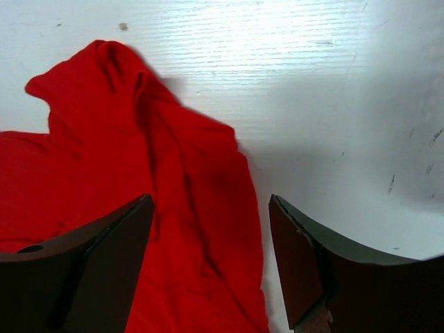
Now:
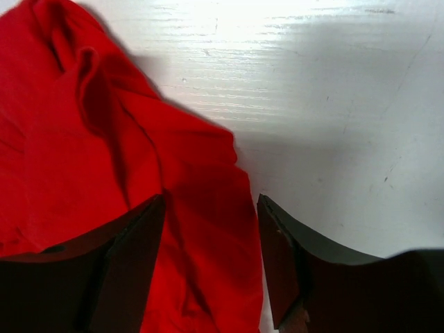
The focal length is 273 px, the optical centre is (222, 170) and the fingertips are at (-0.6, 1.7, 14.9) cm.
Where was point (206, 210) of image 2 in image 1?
[216, 187]
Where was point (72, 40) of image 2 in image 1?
[120, 69]
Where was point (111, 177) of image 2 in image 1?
[145, 165]
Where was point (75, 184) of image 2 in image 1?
[116, 173]
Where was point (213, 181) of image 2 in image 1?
[221, 164]
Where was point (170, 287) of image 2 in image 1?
[190, 253]
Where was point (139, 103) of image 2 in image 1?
[168, 109]
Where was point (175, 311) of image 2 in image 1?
[195, 275]
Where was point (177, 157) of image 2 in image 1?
[194, 148]
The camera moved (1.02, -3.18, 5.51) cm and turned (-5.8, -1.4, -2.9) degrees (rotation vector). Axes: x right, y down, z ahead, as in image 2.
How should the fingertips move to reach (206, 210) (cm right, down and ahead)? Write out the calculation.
Same point in image 1: (216, 187)
Lens distortion: small
Without the rotation = (216, 187) rotated by (5.8, 1.4, 2.9) degrees = (223, 159)
Parallax in y = 159 - 210 = -51 px
Pixels from centre = 159 - 170 = -11 px
Depth = (focal length * move down - pixels from centre * move ahead) / parallax = (273 * (-3.18) - (-11) * 5.51) / (-51) = (-868.14 - (-60.61)) / (-51) = -807.53 / (-51) = 15.8 cm
Right of the camera = (x - centre x) * depth / focal length = (206 - 222) * 15.8 / 273 = -0.9 cm
Down from the camera = (y - centre y) * depth / focal length = (210 - 170) * 15.8 / 273 = 2.3 cm
From the fingertips = (right, down, depth) - fingertips = (-0.9, 2.3, 15.8) - (-0.6, 1.7, 14.9) = (-0.3, 0.6, 0.9) cm
Would the fingertips close on that exact spot? maybe
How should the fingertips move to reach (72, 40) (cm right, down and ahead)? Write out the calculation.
Same point in image 1: (120, 69)
Lens distortion: small
Without the rotation = (120, 69) rotated by (5.8, 1.4, 2.9) degrees = (129, 32)
Parallax in x = 129 - 72 = 57 px
Pixels from centre = 129 - 222 = -93 px
Depth = (focal length * move right - pixels from centre * move ahead) / parallax = (273 * 1.02 - (-93) * 5.51) / 57 = (278.46 - (-512.43)) / 57 = 790.89 / 57 = 13.9 cm
Right of the camera = (x - centre x) * depth / focal length = (72 - 222) * 13.9 / 273 = -7.6 cm
Down from the camera = (y - centre y) * depth / focal length = (40 - 170) * 13.9 / 273 = -6.6 cm
From the fingertips = (right, down, depth) - fingertips = (-7.6, -6.6, 13.9) - (-0.6, 1.7, 14.9) = (-7.0, -8.3, -1.0) cm
Would the fingertips close on that exact spot? no
